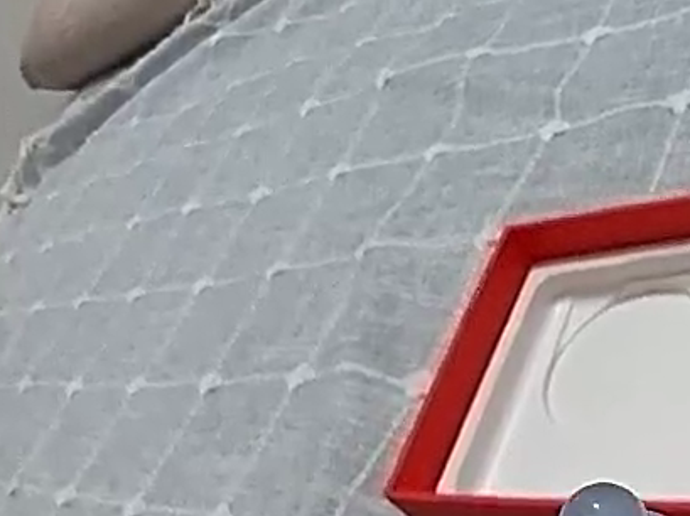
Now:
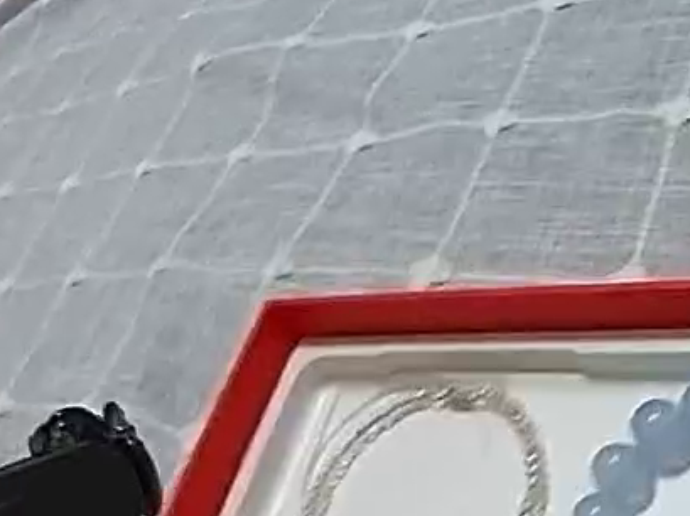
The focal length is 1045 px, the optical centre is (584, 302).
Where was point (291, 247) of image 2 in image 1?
[498, 219]
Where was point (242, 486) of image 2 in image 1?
[489, 383]
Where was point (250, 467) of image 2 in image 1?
[496, 369]
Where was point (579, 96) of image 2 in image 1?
out of view
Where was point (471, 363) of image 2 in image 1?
out of view
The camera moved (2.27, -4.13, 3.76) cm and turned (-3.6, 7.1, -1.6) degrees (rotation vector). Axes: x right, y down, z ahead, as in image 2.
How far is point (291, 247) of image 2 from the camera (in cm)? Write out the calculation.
In image 1: (498, 219)
Lens distortion: too large to triangulate
Depth by eye ≈ 37.5 cm
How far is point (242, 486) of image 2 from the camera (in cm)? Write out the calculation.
In image 1: (489, 383)
Lens distortion: too large to triangulate
Depth by eye ≈ 24.3 cm
